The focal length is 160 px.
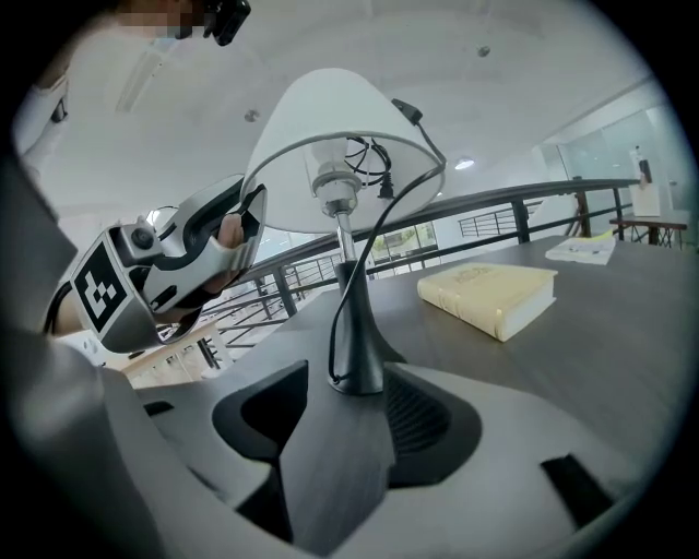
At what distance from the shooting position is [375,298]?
0.502 meters

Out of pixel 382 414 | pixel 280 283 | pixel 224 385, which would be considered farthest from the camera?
pixel 280 283

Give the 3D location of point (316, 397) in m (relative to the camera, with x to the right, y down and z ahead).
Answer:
(-0.041, 0.147, 0.175)

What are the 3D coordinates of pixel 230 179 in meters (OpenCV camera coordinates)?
(-0.111, -0.092, 0.120)

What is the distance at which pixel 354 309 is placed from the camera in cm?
17.2

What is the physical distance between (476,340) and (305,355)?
0.281m

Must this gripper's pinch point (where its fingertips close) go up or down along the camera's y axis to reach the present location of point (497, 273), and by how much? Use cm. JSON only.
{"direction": "up", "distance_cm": 6.3}

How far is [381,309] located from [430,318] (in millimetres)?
135

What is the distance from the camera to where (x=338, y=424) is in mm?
132

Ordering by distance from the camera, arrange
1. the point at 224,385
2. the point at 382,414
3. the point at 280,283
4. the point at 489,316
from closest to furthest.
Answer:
the point at 382,414
the point at 489,316
the point at 224,385
the point at 280,283

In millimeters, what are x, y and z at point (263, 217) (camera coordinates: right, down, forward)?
(-76, -53, 130)

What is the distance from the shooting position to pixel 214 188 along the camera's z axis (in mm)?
114

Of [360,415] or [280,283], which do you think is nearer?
[360,415]

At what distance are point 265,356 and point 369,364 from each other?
10.41 inches

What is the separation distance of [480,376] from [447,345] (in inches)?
2.65

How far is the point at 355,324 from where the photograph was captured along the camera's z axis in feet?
0.564

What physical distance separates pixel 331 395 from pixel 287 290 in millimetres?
921

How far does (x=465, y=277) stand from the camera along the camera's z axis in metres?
0.294

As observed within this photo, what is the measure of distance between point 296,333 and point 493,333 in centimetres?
40.5

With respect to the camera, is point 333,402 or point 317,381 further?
point 317,381

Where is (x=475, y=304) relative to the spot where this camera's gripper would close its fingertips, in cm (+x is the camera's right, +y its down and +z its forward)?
(18.7, -1.6, 9.6)

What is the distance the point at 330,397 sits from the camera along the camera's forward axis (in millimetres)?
171

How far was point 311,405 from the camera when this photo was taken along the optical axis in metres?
0.164

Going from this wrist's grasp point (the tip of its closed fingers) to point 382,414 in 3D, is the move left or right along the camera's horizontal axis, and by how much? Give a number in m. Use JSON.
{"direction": "right", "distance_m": 0.039}

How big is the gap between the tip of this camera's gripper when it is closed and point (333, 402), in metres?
0.106

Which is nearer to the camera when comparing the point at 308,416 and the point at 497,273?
the point at 308,416

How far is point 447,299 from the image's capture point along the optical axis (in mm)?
268
